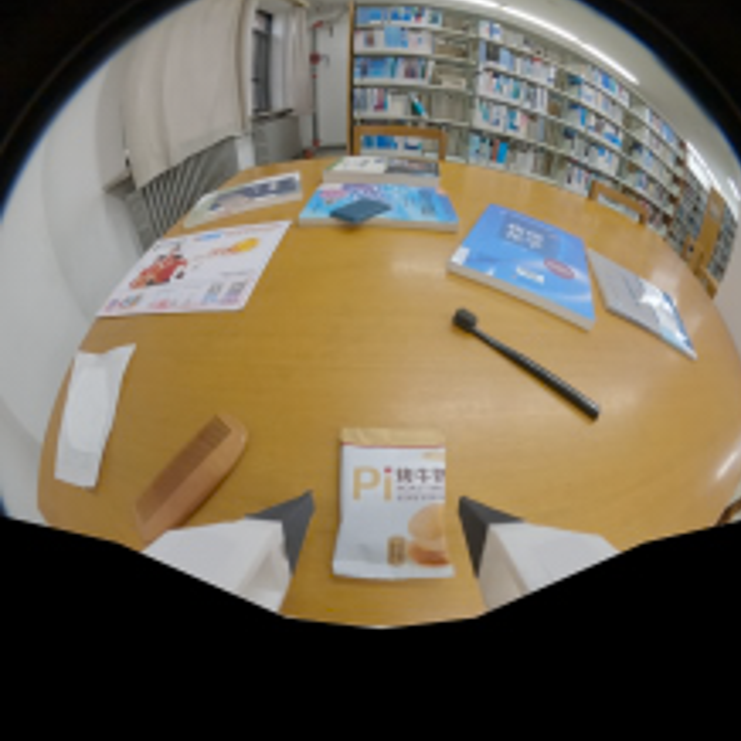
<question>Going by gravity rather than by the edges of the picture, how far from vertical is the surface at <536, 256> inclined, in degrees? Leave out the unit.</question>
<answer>90</answer>
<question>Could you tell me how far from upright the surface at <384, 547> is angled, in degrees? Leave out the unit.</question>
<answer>83</answer>
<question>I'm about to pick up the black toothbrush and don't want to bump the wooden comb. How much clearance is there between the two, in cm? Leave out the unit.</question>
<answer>20.7</answer>
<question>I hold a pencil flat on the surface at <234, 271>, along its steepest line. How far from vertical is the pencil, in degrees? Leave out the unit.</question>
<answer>90</answer>
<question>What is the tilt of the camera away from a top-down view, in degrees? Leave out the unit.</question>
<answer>36</answer>
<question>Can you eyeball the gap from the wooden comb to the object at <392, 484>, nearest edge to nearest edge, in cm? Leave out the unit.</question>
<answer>7.3</answer>
